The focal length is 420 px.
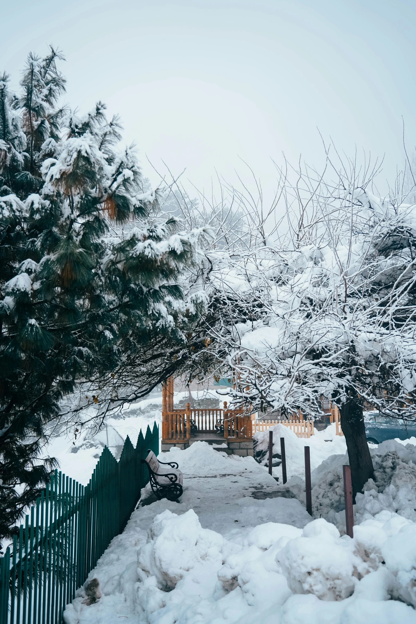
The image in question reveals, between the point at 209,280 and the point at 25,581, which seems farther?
the point at 209,280

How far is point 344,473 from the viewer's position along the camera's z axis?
16.5 ft

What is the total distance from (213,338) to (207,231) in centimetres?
294

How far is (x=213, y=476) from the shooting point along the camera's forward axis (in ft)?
37.5

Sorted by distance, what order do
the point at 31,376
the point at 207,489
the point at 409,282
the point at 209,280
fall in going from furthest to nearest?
1. the point at 207,489
2. the point at 209,280
3. the point at 409,282
4. the point at 31,376

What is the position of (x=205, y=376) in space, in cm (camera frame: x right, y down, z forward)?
(-6, 154, 985)

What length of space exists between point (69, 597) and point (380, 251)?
6352 millimetres

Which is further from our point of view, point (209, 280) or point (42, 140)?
point (209, 280)

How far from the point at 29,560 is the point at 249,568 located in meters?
1.81

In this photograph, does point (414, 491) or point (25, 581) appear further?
point (414, 491)

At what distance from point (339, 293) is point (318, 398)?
7.60 feet

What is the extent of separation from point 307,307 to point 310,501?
3.75 meters

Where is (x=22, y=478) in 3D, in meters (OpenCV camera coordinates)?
(-2.24, 2.02, 5.05)

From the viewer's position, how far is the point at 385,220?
655cm

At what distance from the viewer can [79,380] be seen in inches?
260

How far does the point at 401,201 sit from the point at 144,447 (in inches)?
287

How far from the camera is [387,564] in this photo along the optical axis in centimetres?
270

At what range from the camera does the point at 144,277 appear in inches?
159

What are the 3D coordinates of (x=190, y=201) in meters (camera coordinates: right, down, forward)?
(-0.27, -1.73, 6.53)

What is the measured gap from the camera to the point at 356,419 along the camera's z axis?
7984 mm

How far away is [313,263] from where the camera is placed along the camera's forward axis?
6.31 meters

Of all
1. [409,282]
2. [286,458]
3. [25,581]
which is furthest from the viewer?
[286,458]

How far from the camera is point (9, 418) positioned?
4980 millimetres
